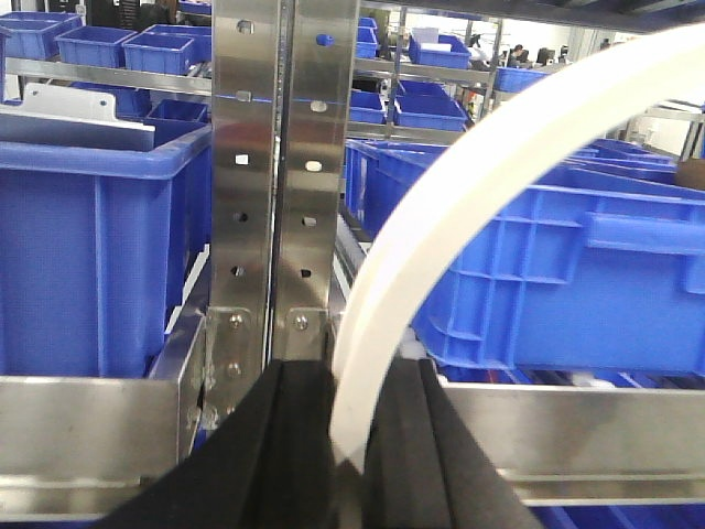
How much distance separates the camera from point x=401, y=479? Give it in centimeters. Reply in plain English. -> Roughly 7.4 centimetres from the viewpoint.
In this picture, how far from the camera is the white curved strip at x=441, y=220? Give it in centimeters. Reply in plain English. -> Approximately 8.2 centimetres.
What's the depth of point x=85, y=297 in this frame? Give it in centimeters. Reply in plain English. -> That's 35.0 centimetres.
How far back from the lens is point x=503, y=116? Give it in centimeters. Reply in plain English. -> Depth: 8.6 centimetres.
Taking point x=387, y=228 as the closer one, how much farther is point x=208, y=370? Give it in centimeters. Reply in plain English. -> Close to 35.5 centimetres.
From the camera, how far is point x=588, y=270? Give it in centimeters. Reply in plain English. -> Its depth is about 44.1 centimetres.
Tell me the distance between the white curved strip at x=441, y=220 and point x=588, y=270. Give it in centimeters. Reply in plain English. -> Estimated: 40.4 centimetres.
